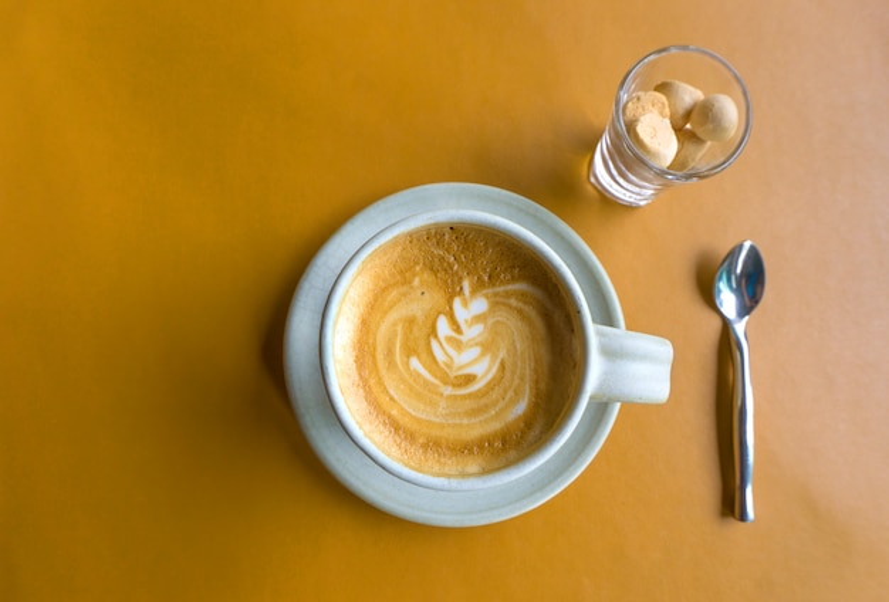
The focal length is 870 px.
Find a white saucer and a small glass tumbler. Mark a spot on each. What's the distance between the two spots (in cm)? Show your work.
White saucer: at (327, 419), depth ≈ 36.5 cm
Small glass tumbler: at (631, 162), depth ≈ 37.4 cm
Difference in the image plane ≈ 16.9 cm
Depth difference = 37.4 - 36.5 = 0.9 cm
Distance = sqrt(difference in the image plane^2 + depth difference^2) = sqrt(16.9^2 + 0.9^2) = 16.9 cm
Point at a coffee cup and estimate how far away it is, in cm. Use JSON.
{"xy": [470, 351], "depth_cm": 35.4}
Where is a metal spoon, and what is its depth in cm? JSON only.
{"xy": [736, 311], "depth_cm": 40.0}
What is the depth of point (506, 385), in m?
0.35
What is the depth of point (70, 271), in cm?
39.5
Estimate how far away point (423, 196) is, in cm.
37.9
